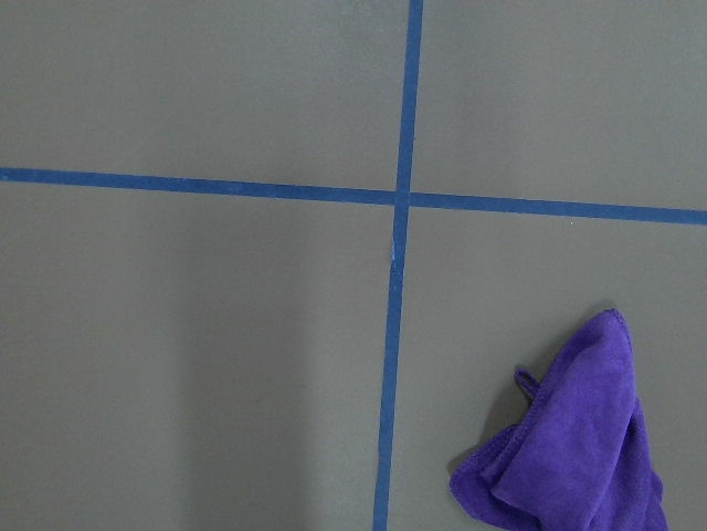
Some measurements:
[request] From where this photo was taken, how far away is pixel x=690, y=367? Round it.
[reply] 36 cm
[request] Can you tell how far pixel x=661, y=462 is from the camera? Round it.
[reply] 36 cm
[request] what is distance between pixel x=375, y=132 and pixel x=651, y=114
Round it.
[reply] 20 cm
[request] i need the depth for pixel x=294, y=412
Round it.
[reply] 37 cm
